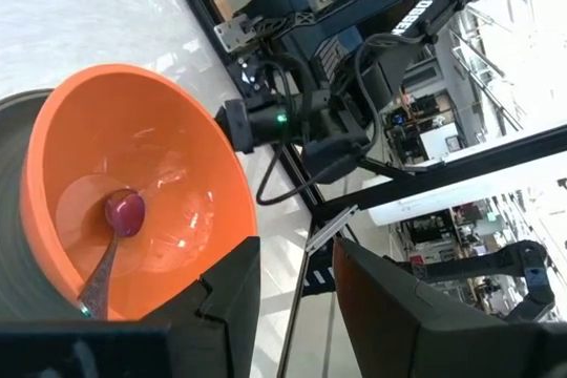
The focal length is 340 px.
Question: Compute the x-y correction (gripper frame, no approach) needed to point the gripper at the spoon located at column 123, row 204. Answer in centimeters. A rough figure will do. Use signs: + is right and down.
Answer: -14, 6

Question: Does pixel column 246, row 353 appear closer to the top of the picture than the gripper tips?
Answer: no

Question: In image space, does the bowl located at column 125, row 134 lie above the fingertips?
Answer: yes

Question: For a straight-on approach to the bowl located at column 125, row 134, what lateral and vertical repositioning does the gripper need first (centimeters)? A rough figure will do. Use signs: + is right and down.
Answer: -14, 0

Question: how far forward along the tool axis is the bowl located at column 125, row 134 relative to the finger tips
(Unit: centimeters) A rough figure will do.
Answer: 20

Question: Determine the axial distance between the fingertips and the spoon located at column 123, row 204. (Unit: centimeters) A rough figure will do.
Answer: 18

